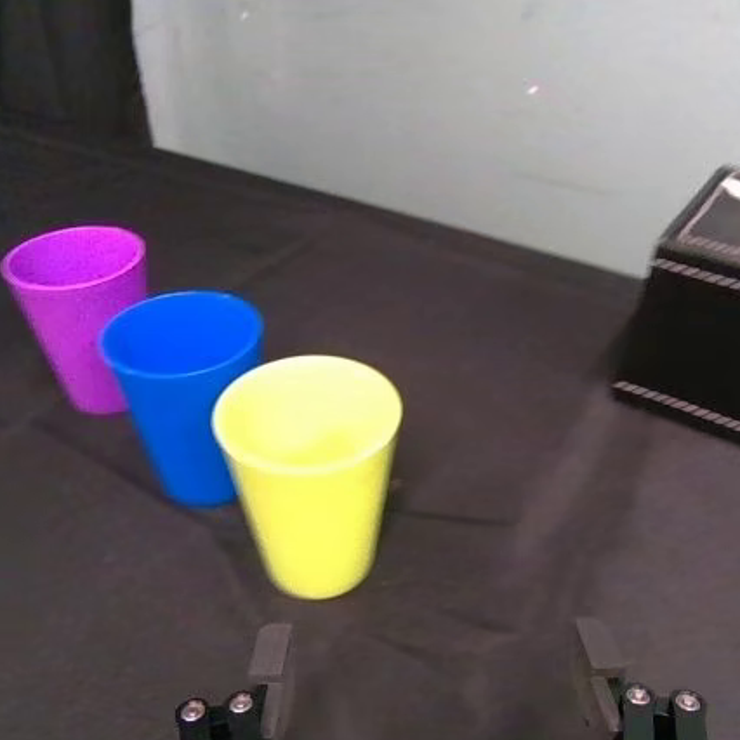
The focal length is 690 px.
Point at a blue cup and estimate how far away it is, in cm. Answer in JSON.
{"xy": [186, 388], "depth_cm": 25.8}
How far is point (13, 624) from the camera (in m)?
0.266
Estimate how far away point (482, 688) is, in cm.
25.0
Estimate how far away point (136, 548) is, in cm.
29.5
